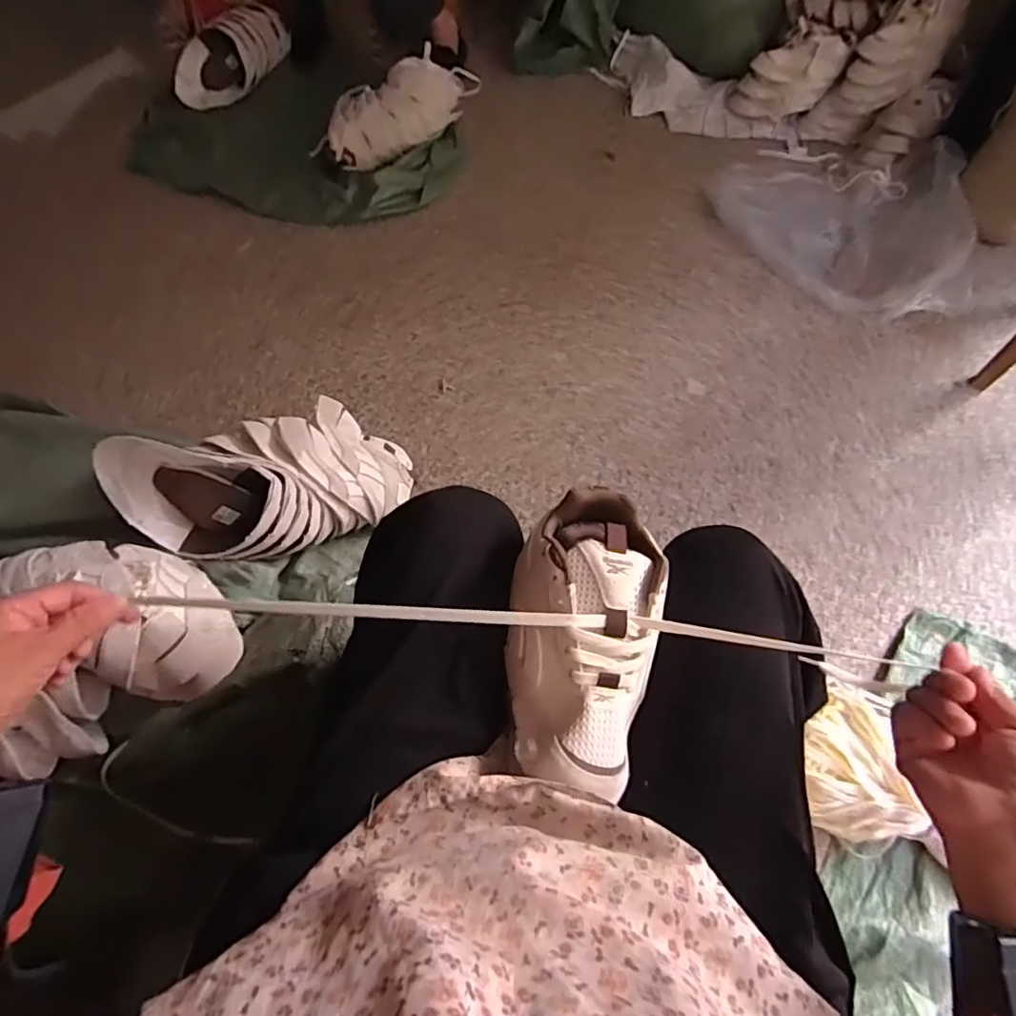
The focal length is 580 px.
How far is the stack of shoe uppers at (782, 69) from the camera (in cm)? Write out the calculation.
Endpoints: (827, 31), (751, 118)
Actual size ≈ 27.7 cm
Size in the image = √((827 − 751)² + (118 − 31)²) = 116 px
Depth = focal length × actual size / size in the image = 580 × 27.7 / 116 = 138.5 cm
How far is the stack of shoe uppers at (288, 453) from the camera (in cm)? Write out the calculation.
Endpoints: (117, 514), (410, 457)
Actual size ≈ 40.3 cm
Size in the image = √((410 − 117)² + (514 − 457)²) = 298 px
Depth = focal length × actual size / size in the image = 580 × 40.3 / 298 = 78.4 cm
